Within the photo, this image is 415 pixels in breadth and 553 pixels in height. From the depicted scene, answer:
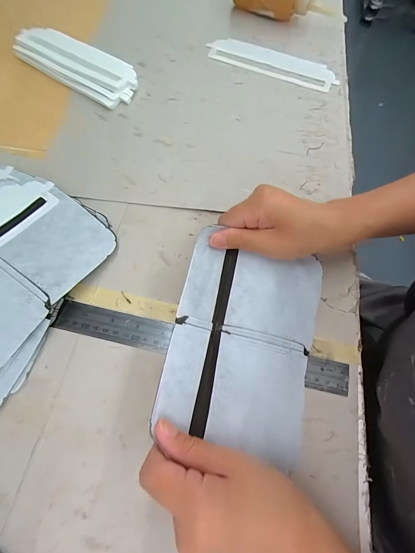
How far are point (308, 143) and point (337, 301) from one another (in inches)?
7.97

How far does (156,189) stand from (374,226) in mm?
229

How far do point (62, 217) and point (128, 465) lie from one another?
0.24m

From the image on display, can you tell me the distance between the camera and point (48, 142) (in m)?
0.34

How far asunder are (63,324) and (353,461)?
0.940 ft

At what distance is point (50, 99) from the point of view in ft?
1.21

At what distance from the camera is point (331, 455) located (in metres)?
0.24

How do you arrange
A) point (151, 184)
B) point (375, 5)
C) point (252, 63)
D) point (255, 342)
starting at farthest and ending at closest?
point (375, 5)
point (252, 63)
point (151, 184)
point (255, 342)

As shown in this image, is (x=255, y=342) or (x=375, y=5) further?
(x=375, y=5)

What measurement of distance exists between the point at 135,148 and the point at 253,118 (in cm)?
15.6

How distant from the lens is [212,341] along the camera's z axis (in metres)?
0.24

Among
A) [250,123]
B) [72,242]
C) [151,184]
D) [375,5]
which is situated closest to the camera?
[72,242]

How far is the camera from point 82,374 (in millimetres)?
262

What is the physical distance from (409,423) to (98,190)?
14.15 inches

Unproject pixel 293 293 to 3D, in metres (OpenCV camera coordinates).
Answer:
(0.080, 0.016, 0.263)

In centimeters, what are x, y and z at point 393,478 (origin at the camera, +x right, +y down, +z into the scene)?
(14.3, 15.6, 22.0)

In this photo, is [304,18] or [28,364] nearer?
[28,364]

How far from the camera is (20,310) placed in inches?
10.12

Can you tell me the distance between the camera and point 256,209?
0.796ft

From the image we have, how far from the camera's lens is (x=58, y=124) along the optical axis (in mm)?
354

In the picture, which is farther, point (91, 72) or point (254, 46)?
point (254, 46)

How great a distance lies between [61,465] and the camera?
0.24 meters

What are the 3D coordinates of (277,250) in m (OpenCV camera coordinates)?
(0.063, -0.023, 0.256)
